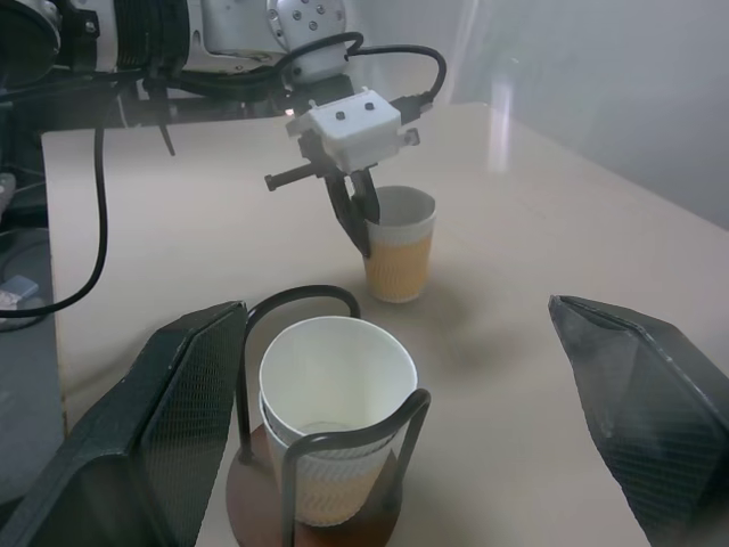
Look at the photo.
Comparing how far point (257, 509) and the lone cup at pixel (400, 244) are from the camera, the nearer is point (257, 509).
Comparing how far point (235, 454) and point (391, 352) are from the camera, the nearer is point (391, 352).
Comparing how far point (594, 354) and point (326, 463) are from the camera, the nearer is point (594, 354).
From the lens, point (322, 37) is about 298 mm away.
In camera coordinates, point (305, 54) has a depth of 299 mm.
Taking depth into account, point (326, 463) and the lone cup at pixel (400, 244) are 206 mm apart.
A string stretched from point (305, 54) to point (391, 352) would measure 208 mm.
